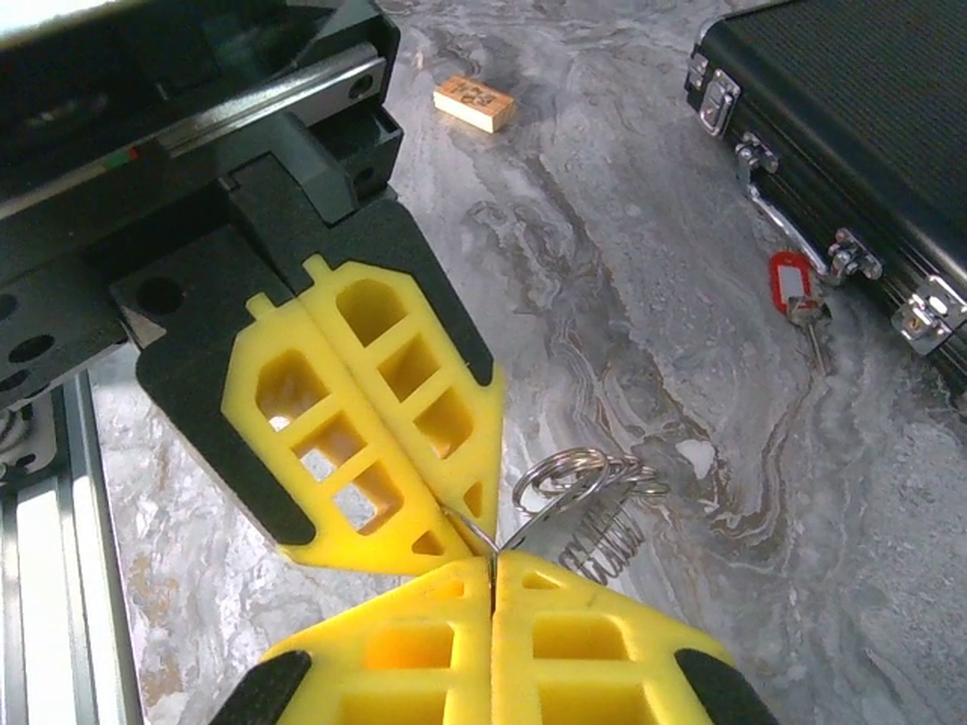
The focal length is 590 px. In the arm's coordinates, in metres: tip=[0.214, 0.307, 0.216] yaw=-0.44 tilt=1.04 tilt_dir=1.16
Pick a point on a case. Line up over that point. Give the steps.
Case: pixel (834, 97)
Where the gripper would land: (516, 696)
Gap right in the picture: about 0.205 m
Gap up in the picture: about 0.298 m
Picture right, in the arm's axes = (cos(yaw), sin(yaw)) = (cos(-0.44), sin(-0.44)) = (0.905, -0.426)
Picture up, in the arm's axes = (-sin(yaw), cos(yaw)) = (0.426, 0.905)
Move = gap right * picture right + gap up * picture up = 0.205 * (0.905, -0.426) + 0.298 * (0.426, 0.905) = (0.312, 0.182) m
Target = tip + move = (0.214, 0.307) + (0.312, 0.182) = (0.526, 0.489) m
Distance to move = sqrt(0.312^2 + 0.182^2) = 0.361 m
Lined up already (within 0.02 m)? 0.361 >= 0.02, so no
